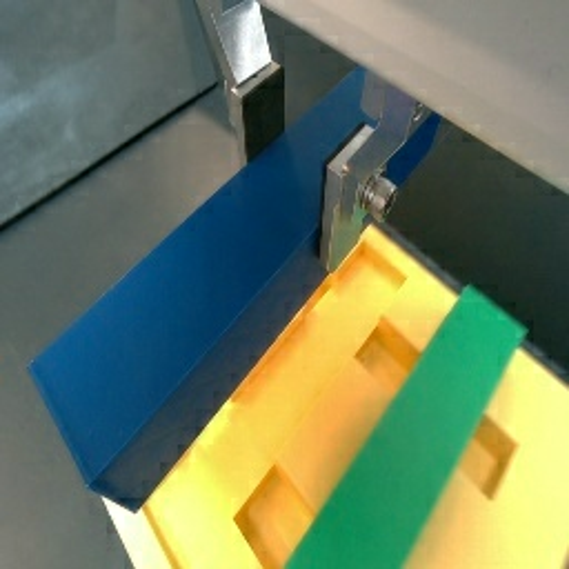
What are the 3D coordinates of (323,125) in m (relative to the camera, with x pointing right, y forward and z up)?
(0.021, 0.163, 0.056)

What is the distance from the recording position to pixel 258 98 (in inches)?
5.59

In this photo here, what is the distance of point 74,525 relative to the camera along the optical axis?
23.2 cm

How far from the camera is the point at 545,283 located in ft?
0.851

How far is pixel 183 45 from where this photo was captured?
0.448 m

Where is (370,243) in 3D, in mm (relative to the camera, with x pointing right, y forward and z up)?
(71, 268, 24)

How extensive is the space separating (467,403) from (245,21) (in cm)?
17.2

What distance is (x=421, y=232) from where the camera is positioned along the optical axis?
323 millimetres

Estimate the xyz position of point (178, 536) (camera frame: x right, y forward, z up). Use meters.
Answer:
(-0.054, 0.187, -0.103)

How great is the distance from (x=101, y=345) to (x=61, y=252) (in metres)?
0.280

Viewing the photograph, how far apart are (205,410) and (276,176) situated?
78mm

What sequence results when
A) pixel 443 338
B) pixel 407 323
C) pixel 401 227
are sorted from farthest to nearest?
pixel 401 227 → pixel 407 323 → pixel 443 338

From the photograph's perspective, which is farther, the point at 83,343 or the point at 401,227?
the point at 401,227

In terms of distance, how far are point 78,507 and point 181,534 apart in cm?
9.9

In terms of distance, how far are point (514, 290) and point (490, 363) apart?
4.70 inches

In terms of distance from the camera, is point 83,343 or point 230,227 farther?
point 230,227

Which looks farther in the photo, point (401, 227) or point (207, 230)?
point (401, 227)

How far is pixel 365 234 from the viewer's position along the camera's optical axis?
0.897 feet

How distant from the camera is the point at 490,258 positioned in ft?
0.931

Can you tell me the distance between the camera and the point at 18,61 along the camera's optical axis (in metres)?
0.366

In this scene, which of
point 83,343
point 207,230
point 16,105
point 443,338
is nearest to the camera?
point 83,343

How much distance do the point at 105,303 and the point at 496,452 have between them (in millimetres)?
228

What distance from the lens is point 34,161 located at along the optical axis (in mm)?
371
